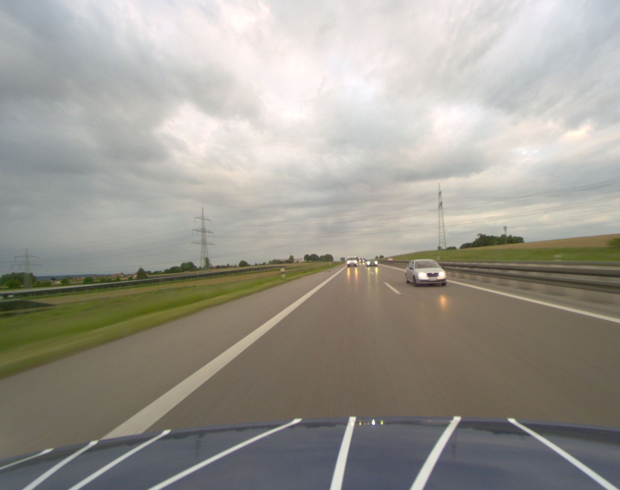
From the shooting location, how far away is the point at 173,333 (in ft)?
26.2

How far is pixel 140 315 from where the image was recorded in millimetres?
11143

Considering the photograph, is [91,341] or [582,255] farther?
[582,255]

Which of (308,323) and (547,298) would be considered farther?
(547,298)

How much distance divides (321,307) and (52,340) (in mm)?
7032

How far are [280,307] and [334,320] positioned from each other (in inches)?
128

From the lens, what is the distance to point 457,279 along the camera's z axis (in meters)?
19.4

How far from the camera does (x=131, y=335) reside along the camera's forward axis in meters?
8.10

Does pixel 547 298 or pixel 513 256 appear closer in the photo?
pixel 547 298

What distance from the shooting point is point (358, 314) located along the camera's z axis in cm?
900

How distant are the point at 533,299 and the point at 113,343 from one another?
1240cm

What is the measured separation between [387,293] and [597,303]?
7.59m

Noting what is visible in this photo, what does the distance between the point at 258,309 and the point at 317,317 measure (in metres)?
3.03

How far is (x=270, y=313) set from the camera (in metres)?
10.0

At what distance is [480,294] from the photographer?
459 inches

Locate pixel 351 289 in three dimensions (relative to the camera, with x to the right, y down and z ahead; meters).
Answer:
(2.33, 2.40, 16.45)

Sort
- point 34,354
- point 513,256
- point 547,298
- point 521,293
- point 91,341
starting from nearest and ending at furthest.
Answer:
point 34,354 < point 91,341 < point 547,298 < point 521,293 < point 513,256

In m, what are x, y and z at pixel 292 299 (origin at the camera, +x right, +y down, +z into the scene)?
(-0.64, 2.36, 13.49)

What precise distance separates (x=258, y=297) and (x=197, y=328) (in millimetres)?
6379

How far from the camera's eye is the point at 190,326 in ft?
28.9

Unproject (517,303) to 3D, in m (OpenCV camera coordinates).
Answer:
(6.93, 1.92, 9.34)

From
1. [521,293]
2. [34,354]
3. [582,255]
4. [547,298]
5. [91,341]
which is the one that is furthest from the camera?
[582,255]

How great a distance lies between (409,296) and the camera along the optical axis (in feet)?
40.0
